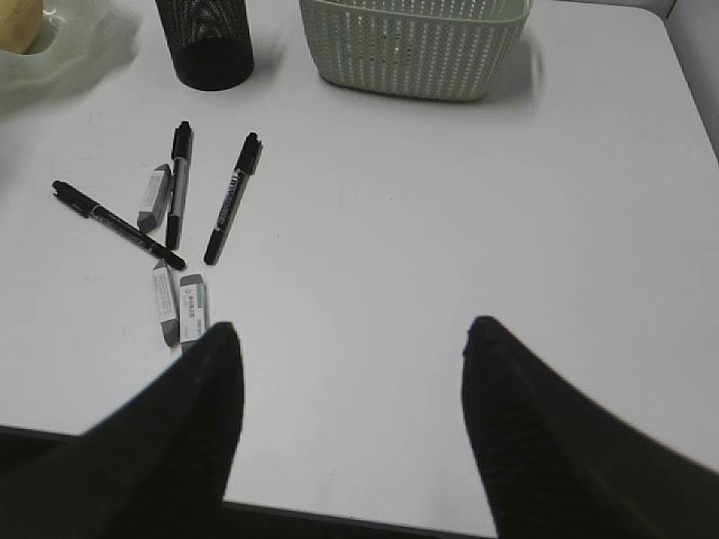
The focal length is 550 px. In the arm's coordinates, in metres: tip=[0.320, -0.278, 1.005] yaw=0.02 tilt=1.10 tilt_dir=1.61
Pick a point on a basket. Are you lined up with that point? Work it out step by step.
Basket: at (428, 49)
Spot straight below the gripper: below the picture
Error right in the picture ≈ 0.060 m
Error up in the picture ≈ 0.354 m
Picture right, in the arm's axes = (cos(yaw), sin(yaw)) = (cos(0.02), sin(0.02)) = (1.000, 0.020)
Picture up, in the arm's axes = (-sin(yaw), cos(yaw)) = (-0.020, 1.000)
Move = error right * picture right + error up * picture up = 0.060 * (1.000, 0.020) + 0.354 * (-0.020, 1.000) = (0.053, 0.355) m
Goal = tip + move = (0.320, -0.278) + (0.053, 0.355) = (0.373, 0.077) m
Distance to move = sqrt(0.053^2 + 0.355^2) = 0.359 m
Lined up (within 0.02 m)? 0.359 >= 0.02, so no
